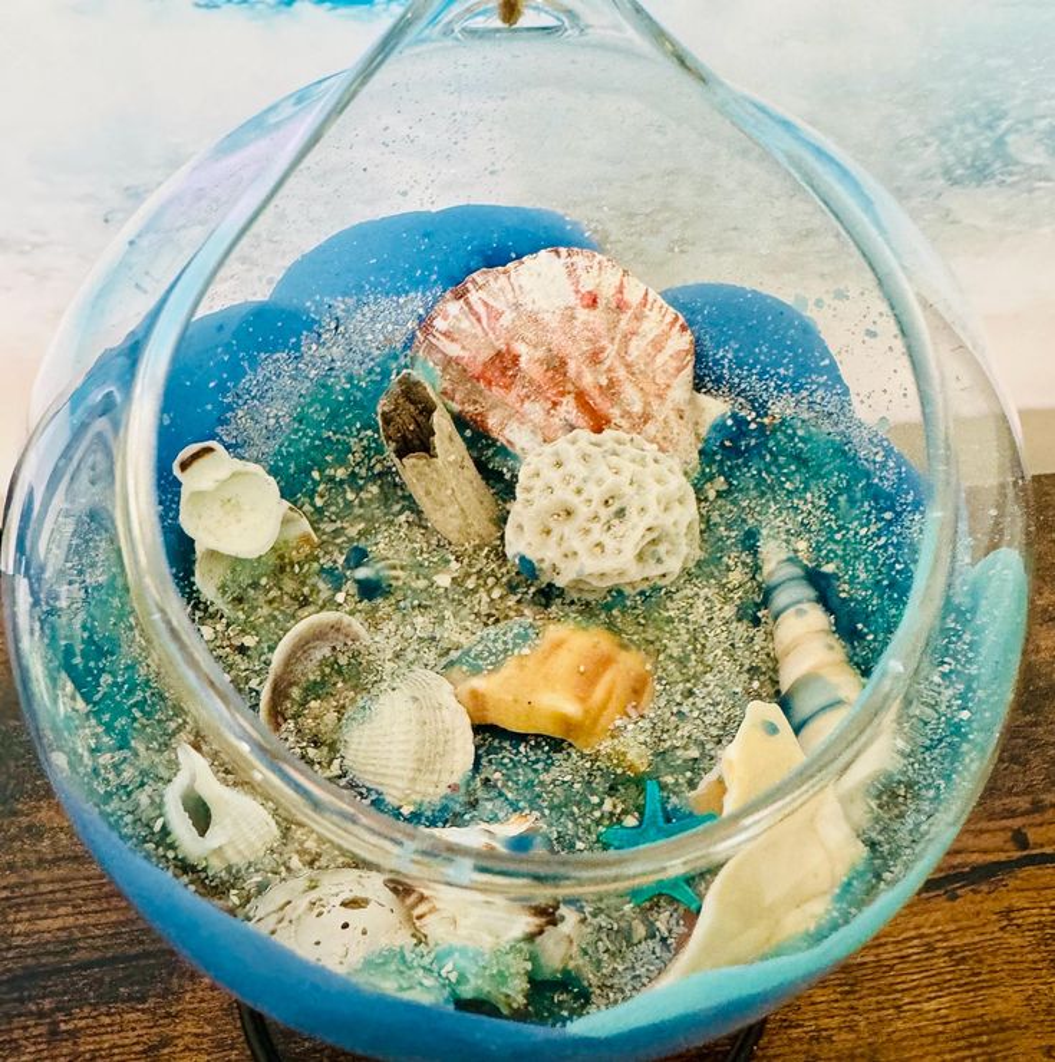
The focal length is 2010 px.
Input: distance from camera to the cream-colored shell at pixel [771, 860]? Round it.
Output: 22 cm.
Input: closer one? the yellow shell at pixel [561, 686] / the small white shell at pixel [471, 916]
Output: The small white shell.
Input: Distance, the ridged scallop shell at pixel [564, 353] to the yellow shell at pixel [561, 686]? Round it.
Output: 5 cm.
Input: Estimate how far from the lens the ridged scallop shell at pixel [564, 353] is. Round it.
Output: 28 cm.
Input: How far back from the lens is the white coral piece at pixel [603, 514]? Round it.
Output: 26 cm.
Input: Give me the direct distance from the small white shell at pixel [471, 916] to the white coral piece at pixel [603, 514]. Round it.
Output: 6 cm.
